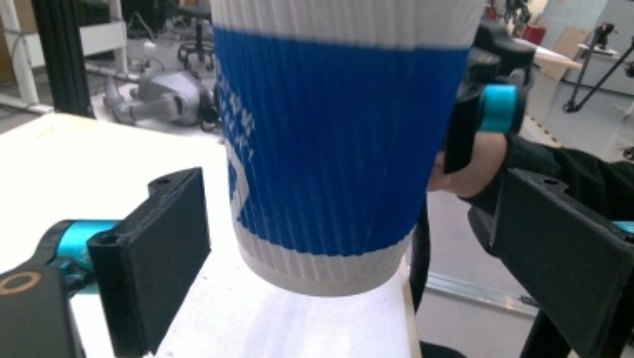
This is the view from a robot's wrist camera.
For the spot at column 222, row 307 and the spot at column 272, row 164, whose distance to the camera is larger? Use a full sentence. Depth comparison of the spot at column 222, row 307 and the spot at column 272, row 164: the farther is the spot at column 222, row 307.
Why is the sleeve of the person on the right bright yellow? It's black, not yellow.
I need to know: is the cup at column 340, row 150 over 3 cm from the camera? Yes or no? yes
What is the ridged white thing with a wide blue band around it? A paper cup
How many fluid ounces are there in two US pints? Two US pints make 32 US fluid ounces.
I want to know how far the spot at column 263, row 205 is from the camera. Use a full sentence. Along the camera's viewing axis, the spot at column 263, row 205 is 9 cm out.
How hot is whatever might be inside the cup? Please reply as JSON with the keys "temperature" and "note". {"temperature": null, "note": "The photo can't show how hot any contents are."}
